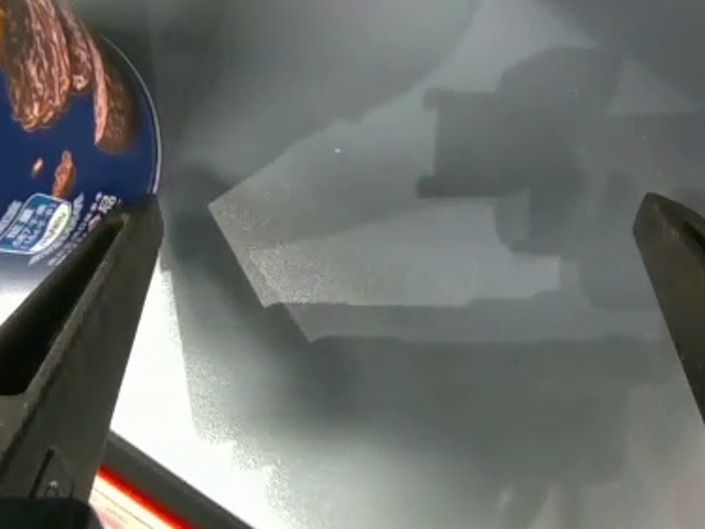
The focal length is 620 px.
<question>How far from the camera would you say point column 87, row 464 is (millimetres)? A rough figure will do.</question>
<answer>92</answer>
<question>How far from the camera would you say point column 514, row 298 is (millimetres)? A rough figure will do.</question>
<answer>140</answer>
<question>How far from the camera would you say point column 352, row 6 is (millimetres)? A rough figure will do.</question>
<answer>142</answer>
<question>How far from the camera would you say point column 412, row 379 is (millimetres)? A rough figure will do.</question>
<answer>138</answer>
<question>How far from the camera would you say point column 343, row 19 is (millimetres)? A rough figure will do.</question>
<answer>142</answer>
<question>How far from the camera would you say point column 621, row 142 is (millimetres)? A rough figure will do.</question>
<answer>143</answer>
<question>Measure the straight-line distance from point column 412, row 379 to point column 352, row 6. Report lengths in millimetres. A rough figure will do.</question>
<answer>87</answer>
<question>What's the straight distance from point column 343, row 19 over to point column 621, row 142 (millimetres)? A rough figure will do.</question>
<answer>71</answer>
